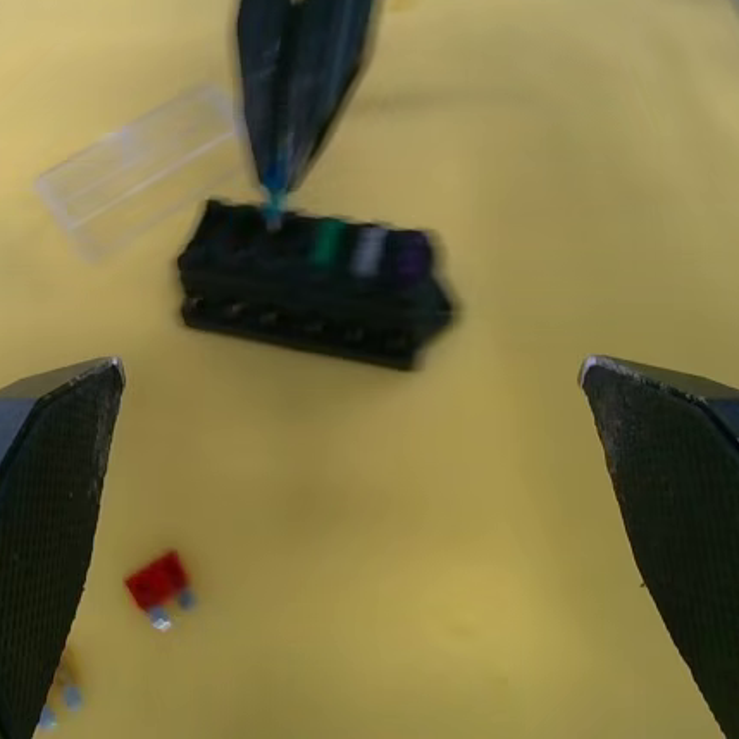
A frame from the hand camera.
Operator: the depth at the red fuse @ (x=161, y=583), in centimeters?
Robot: About 21.4 centimeters
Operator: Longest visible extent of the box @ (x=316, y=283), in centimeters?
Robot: About 10.1 centimeters
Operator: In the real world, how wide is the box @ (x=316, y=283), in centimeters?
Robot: About 4.8 centimeters
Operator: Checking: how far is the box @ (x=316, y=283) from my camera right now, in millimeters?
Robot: About 225 millimeters
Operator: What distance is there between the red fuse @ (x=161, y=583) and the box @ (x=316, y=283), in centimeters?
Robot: About 10.9 centimeters
